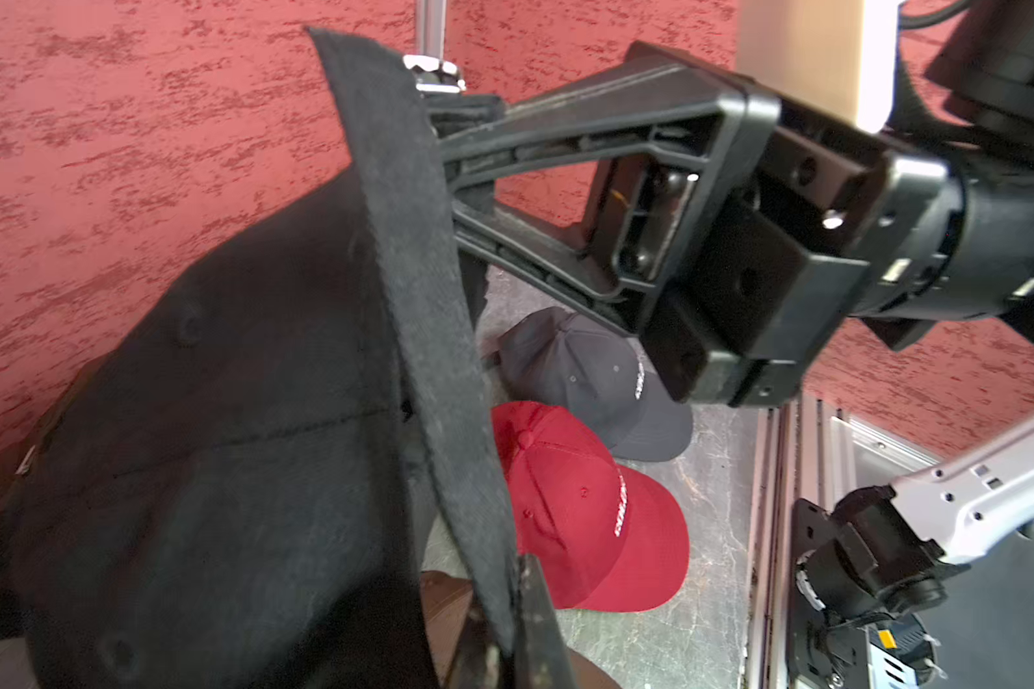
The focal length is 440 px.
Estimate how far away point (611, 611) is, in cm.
42.5
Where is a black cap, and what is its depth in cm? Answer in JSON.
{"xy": [567, 364], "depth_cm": 52.1}
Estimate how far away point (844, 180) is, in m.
0.090
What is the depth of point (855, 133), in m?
0.095
